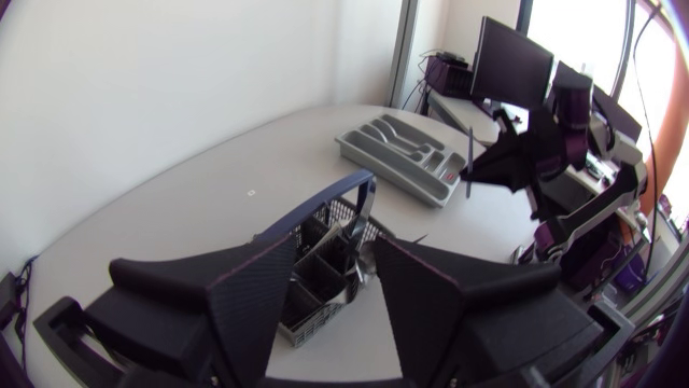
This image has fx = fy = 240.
The point at 329,99 and the grey organizer located at 415,189 sit about 668 millimeters from each other.
The point at 151,22 and the point at 350,31 sit about 821 millimeters from each other.
The point at 489,88 and the point at 539,165 sit about 1160 millimeters from each other.
The point at 524,86 and the point at 420,74 sit about 723 millimeters from each other.
In the comparison between the point at 350,31 and the grey organizer located at 415,189, the closer to the camera is the grey organizer located at 415,189.
Comparing the point at 489,88 with the point at 539,165, the nearer to the camera is the point at 539,165.
